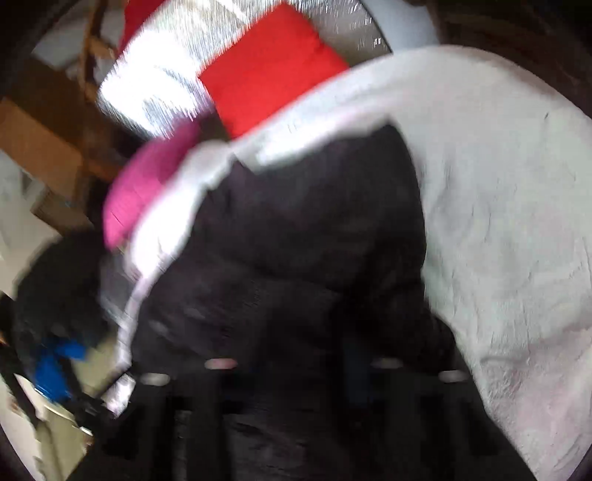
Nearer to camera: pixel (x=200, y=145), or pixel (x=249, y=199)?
Pixel (x=249, y=199).
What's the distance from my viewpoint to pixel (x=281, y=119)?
Around 41.3 cm.
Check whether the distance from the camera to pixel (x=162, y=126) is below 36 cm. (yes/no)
No.
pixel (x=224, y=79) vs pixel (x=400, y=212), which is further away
Pixel (x=224, y=79).
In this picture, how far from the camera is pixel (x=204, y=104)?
Around 66.3 cm.
